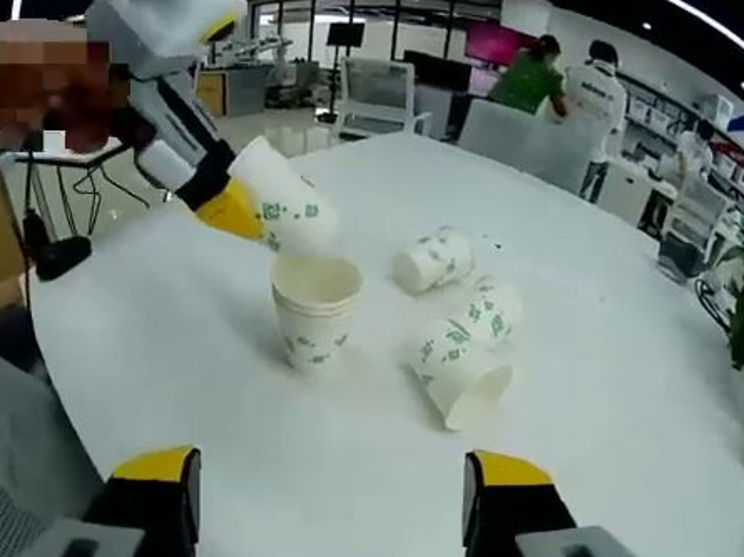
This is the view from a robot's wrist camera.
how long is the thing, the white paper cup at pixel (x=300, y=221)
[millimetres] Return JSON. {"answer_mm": 85}
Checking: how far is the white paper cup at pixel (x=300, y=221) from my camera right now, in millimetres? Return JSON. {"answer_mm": 236}
